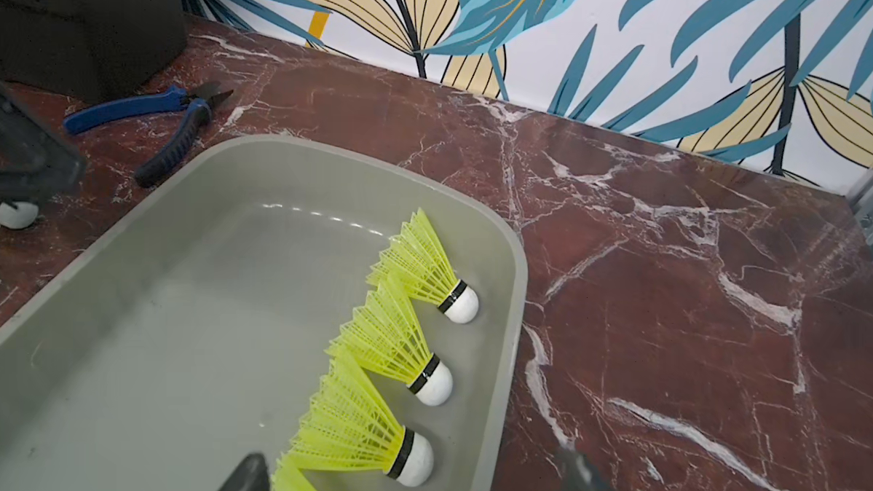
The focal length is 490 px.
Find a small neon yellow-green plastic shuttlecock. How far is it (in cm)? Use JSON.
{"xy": [382, 335], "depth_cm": 29.9}
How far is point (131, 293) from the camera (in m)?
0.329
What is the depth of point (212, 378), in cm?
31.5
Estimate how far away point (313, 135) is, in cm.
50.5
